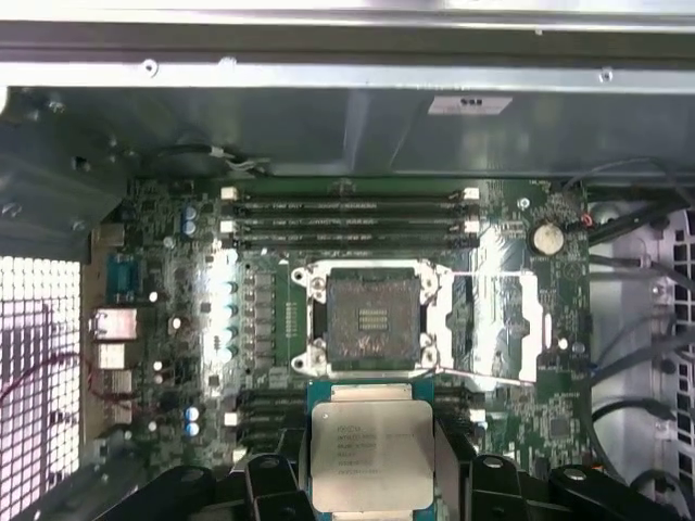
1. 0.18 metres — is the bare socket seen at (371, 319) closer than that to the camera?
no
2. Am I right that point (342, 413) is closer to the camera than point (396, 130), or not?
yes
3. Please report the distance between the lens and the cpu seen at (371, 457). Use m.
0.144
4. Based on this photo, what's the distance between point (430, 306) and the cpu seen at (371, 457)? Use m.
0.141
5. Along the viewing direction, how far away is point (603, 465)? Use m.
0.269
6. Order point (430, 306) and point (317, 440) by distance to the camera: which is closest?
point (317, 440)
